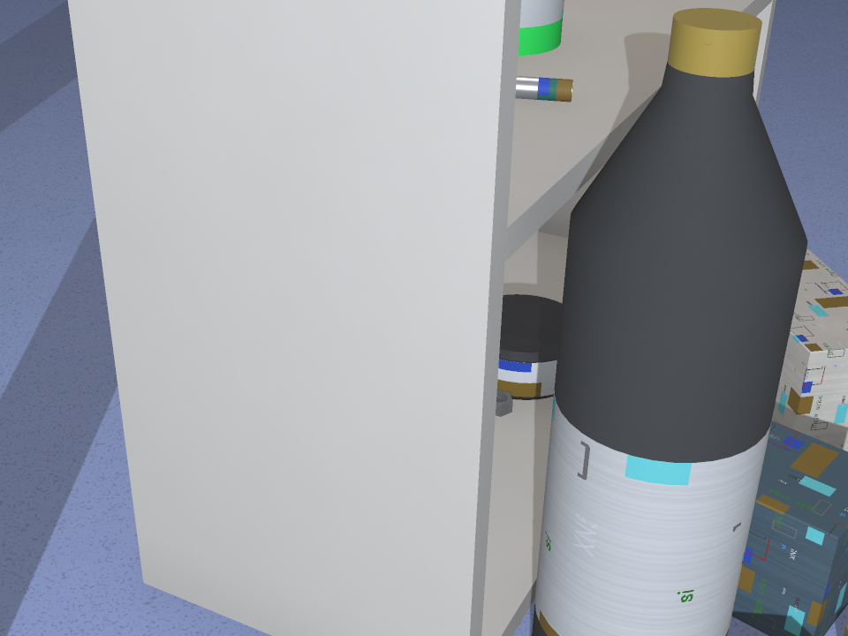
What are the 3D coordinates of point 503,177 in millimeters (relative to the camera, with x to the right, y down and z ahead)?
(28, -49, 398)

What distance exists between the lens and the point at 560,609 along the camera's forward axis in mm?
493

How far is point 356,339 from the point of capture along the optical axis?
1.481 ft

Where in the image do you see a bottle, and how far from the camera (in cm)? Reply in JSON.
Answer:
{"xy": [670, 352], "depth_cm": 40.8}

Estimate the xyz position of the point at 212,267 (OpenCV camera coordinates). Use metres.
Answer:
(-0.087, -0.021, 0.470)

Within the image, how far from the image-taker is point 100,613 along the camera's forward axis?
0.570 meters

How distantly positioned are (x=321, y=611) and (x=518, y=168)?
0.227 m

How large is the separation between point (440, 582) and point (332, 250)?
15.4 centimetres

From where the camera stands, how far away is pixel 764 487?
55.0 centimetres

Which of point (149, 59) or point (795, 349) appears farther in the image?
point (795, 349)

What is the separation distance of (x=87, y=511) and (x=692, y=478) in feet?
1.178

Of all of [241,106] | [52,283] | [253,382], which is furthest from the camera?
[52,283]

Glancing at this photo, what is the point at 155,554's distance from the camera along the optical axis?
0.575m

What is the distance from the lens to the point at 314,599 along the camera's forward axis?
20.95 inches

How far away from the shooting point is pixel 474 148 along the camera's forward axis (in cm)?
39.0

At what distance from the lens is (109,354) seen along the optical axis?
786 mm

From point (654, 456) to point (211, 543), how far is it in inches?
9.10

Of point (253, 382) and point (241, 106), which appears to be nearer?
point (241, 106)
